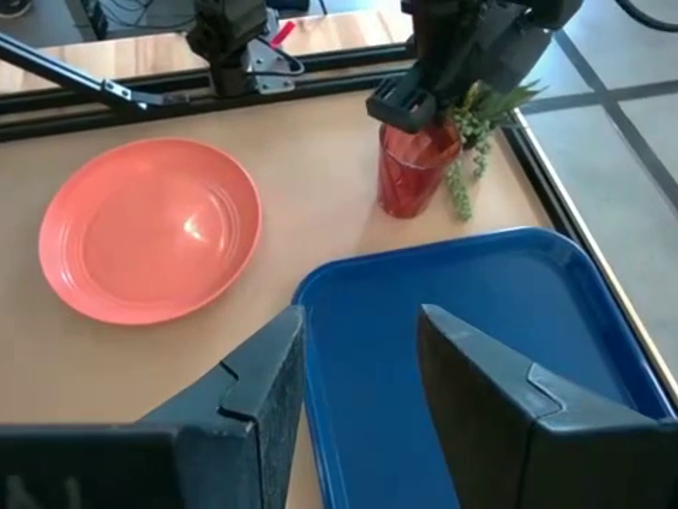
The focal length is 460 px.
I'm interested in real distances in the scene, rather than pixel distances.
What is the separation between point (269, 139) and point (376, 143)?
156 mm

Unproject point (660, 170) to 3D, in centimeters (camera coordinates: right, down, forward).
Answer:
(130.7, -34.2, 186.8)

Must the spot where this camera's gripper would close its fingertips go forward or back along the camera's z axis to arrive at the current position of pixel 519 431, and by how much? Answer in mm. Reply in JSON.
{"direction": "back", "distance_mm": 46}

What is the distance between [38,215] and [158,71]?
29.0cm

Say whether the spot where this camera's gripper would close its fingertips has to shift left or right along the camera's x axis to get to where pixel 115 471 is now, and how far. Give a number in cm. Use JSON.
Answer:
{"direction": "left", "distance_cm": 2.5}

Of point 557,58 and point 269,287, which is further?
point 557,58

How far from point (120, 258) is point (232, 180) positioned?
0.174 meters

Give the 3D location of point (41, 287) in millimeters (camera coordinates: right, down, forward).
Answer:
(-364, 41, 546)

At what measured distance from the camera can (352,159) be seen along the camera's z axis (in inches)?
25.52

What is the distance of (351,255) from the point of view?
57.3cm

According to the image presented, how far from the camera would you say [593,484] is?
0.163 feet

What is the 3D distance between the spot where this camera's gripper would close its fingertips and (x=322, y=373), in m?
0.404

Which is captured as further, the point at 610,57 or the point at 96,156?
the point at 610,57

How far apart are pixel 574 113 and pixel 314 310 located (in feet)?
6.244

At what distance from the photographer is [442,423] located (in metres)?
0.090

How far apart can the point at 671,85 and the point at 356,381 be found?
237.2 cm

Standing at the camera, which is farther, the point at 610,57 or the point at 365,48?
the point at 610,57

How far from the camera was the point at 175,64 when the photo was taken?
0.725 m

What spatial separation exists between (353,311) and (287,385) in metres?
0.461

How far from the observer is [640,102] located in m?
2.034

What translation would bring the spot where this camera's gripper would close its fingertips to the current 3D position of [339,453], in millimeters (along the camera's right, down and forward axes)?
(-8, 183, 353)

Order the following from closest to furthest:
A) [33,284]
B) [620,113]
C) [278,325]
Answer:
1. [278,325]
2. [33,284]
3. [620,113]

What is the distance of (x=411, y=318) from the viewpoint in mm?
532

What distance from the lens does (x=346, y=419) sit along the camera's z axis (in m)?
0.478

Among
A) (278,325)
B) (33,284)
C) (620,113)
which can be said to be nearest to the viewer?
(278,325)

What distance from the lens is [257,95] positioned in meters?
0.684

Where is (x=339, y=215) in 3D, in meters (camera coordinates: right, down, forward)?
(0.000, -0.051, 0.602)
